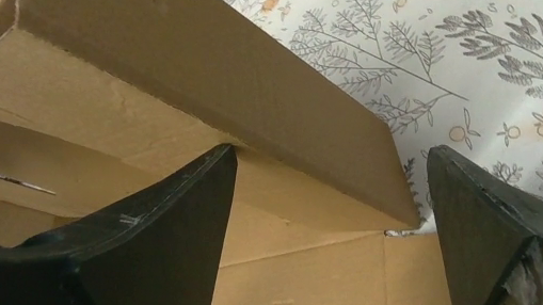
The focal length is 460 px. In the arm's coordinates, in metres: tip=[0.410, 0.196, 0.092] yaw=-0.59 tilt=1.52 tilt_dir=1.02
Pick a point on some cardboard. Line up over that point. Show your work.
Cardboard: at (94, 71)
Spot straight below the gripper: (449, 232)
Offset right in the picture ≈ -0.022 m
Offset up in the picture ≈ 0.000 m
Picture right, in the arm's axes = (cos(yaw), sin(yaw)) = (cos(-0.59), sin(-0.59)) = (0.831, -0.556)
Picture up, in the arm's axes = (-sin(yaw), cos(yaw)) = (0.556, 0.831)
Move = offset right × picture right + offset up × picture up = -0.022 × (0.831, -0.556) + 0.000 × (0.556, 0.831) = (-0.018, 0.012) m
New position = tip + move = (0.410, 0.196) + (-0.018, 0.012) = (0.392, 0.208) m
Length of the move = √((-0.018)² + 0.012²) = 0.022 m
Lined up before moving (within 0.02 m)? 0.022 ≥ 0.02, so no
